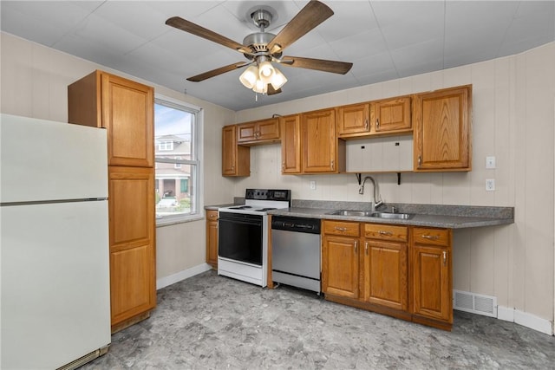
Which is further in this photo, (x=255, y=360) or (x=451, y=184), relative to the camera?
(x=451, y=184)

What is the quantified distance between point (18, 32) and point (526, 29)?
157 inches

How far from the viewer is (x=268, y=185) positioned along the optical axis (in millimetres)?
4008

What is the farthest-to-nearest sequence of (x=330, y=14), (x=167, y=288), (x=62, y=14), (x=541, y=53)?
1. (x=167, y=288)
2. (x=541, y=53)
3. (x=62, y=14)
4. (x=330, y=14)

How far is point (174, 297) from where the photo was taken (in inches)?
117

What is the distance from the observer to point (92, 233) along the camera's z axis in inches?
75.5

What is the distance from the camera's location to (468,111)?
2391mm

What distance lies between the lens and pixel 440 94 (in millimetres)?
2496

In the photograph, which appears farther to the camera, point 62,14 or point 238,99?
point 238,99

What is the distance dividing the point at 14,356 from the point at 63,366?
32 centimetres

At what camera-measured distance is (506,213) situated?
2469mm

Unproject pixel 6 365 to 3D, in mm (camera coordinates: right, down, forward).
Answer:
(-1592, 1060, 1540)

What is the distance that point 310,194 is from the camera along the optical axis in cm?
362

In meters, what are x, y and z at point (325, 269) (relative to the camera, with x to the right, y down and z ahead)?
(0.52, 0.91, 2.81)

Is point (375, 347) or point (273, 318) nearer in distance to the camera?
point (375, 347)

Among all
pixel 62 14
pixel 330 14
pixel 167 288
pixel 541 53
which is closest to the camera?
pixel 330 14

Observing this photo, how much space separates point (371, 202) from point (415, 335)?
141cm

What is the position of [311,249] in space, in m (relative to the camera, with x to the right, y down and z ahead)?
(0.38, 0.71, 2.89)

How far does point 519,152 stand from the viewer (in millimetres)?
2416

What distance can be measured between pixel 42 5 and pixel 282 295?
3.23 m

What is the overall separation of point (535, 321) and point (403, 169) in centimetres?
174

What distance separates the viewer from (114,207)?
86.7 inches

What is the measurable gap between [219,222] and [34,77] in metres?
2.35
